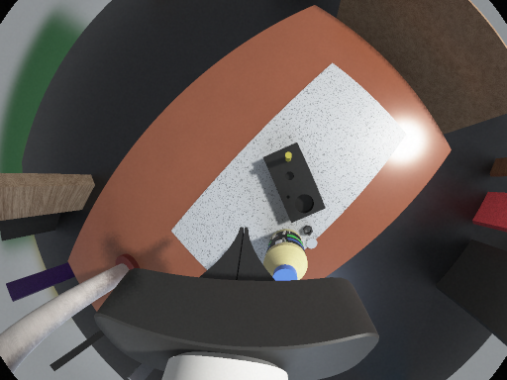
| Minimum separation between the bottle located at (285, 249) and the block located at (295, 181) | 0.7 inches |
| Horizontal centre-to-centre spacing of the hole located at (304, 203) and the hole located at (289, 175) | 2.1 inches |
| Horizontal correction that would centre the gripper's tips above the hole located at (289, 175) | 2.7 inches |
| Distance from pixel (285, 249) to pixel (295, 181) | 4.7 inches |
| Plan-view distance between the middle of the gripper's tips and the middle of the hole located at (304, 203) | 2.7 inches |
